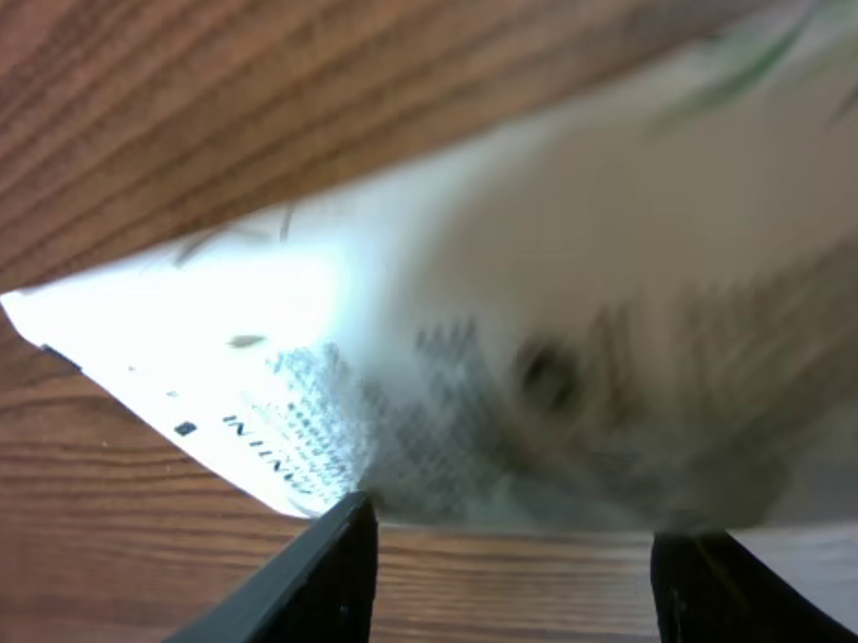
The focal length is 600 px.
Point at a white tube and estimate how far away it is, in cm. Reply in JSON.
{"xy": [712, 308], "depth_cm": 9.9}
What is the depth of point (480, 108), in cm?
10.3
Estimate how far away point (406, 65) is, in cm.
10.6
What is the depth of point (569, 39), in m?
0.095
